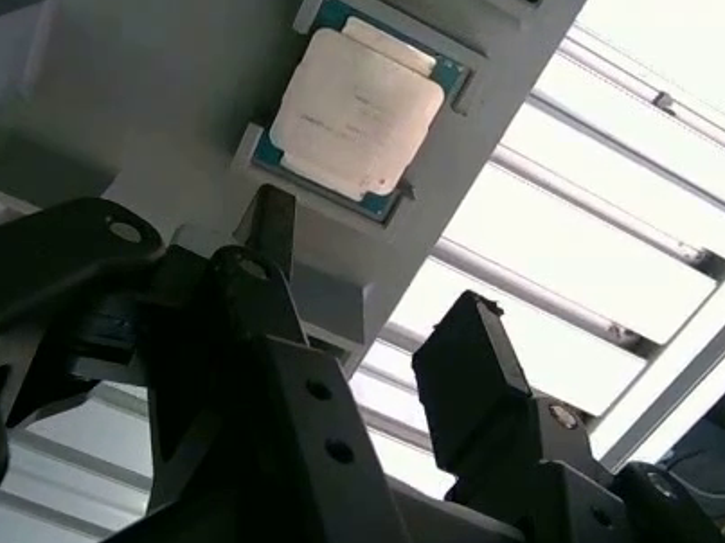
Q: I need to know which of pixel column 700, row 297 and pixel column 62, row 110 is farther from the camera.
A: Pixel column 700, row 297.
Q: Estimate depth: pixel column 380, row 117.
A: 21.5 cm.
Q: I need the actual distance from pixel column 380, row 117 to pixel column 159, row 173, not the on-screen one.
A: 7.7 cm.
Q: Compute the depth of pixel column 371, row 261 in camera coordinates.
A: 25.4 cm.
Q: How far does pixel column 63, row 263 lie from the point of view of this shot?
A: 9.3 cm.
Q: Report the depth value at pixel column 159, row 173.
A: 23.6 cm.
Q: Estimate the camera's range to pixel column 447, row 252.
A: 26.0 cm.
Q: I need the actual distance from pixel column 700, row 297 to pixel column 371, row 261, not the on-screen one.
A: 12.5 cm.
